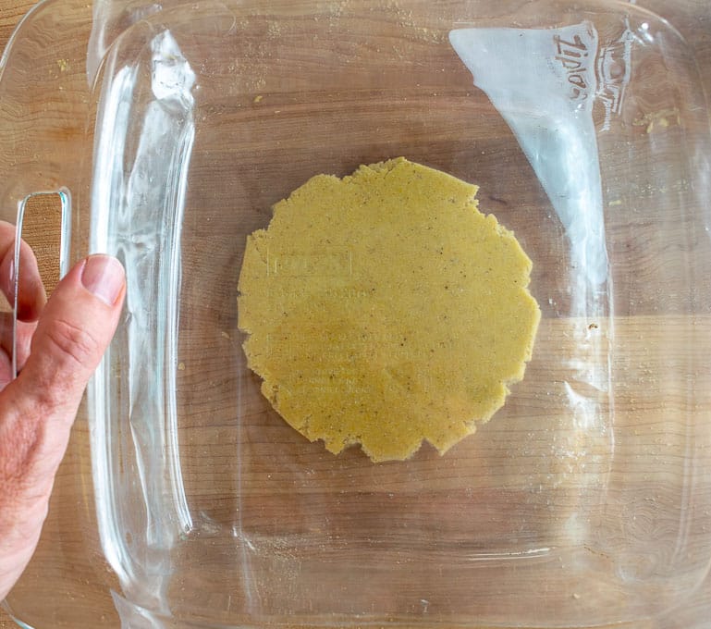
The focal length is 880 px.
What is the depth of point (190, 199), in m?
0.383
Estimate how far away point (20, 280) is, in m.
0.340
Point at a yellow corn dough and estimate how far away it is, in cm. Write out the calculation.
Position in the image: (386, 311)
Opposite edges: (247, 241), (519, 377)
Span in the image = √((519 - 247)² + (377 - 241)²) = 304 px
Actual span ≈ 12.8 cm
Depth = focal length × actual span / span in the image = 880 × 12.8 / 304 = 37.1 cm
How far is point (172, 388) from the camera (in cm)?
37.9
